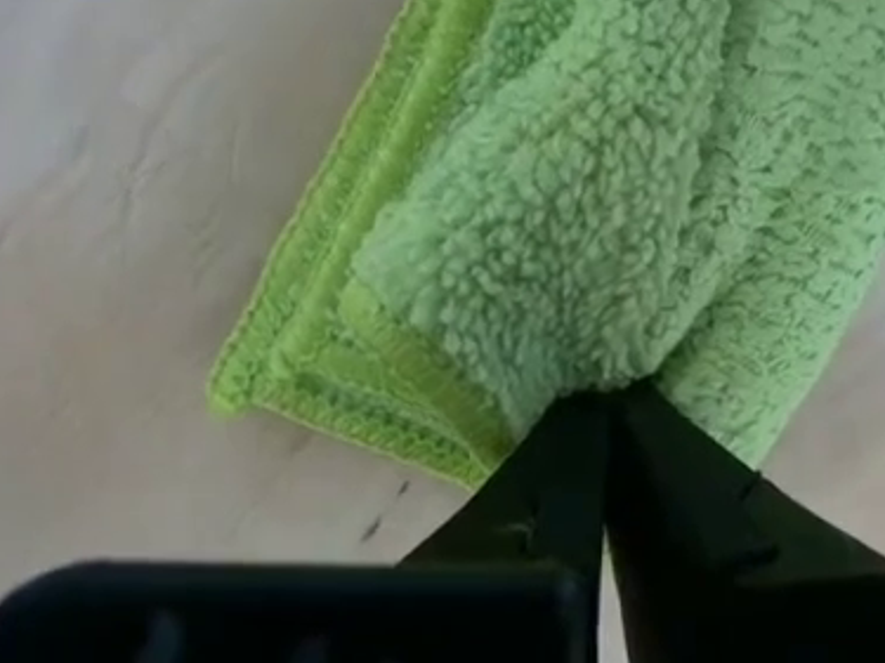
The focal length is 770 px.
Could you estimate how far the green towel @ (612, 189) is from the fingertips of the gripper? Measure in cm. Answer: 3.5
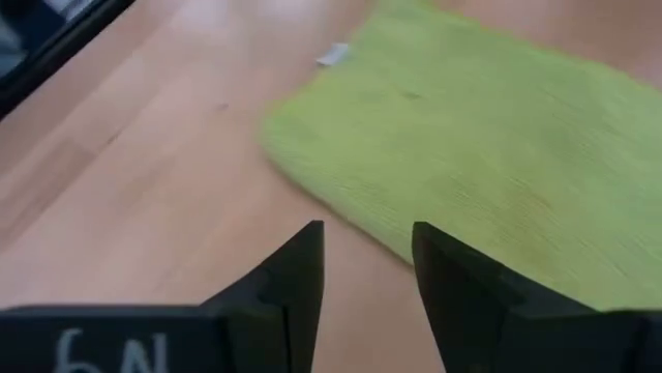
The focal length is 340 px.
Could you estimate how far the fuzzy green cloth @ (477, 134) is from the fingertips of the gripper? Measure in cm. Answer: 10.9
